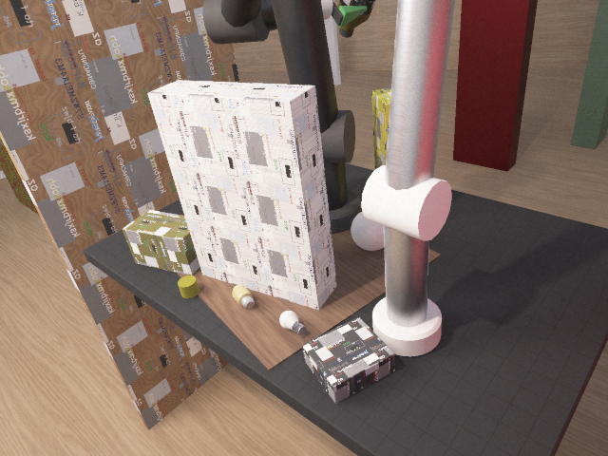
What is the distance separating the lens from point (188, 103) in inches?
22.17

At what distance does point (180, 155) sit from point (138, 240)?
0.213 metres

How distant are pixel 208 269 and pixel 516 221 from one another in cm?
51.2

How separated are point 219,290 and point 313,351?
0.721 feet

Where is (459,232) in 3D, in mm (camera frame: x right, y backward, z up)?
(257, -767, -7)

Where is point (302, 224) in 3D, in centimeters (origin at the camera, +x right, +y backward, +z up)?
(-0.2, -57.4, 0.4)

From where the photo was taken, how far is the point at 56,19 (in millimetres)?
833

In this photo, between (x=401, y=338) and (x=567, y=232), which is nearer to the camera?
(x=401, y=338)

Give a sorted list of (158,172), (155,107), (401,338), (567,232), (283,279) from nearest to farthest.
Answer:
1. (401,338)
2. (155,107)
3. (283,279)
4. (567,232)
5. (158,172)

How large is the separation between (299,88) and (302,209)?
14.0cm

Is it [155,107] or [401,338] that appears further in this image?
[155,107]

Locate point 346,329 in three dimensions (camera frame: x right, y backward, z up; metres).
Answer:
(0.052, -0.573, -0.125)

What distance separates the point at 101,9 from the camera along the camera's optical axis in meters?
0.883

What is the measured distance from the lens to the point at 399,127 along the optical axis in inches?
17.32

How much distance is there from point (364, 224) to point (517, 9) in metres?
1.685

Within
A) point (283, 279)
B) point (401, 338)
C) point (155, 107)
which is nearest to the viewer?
point (401, 338)

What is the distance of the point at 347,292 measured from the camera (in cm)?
67.2

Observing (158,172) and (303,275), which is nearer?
(303,275)

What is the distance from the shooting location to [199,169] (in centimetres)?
61.7

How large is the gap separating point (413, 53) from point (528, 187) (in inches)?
76.93

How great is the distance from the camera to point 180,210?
95.1 cm

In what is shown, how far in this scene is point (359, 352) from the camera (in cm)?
53.9

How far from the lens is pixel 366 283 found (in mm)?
683
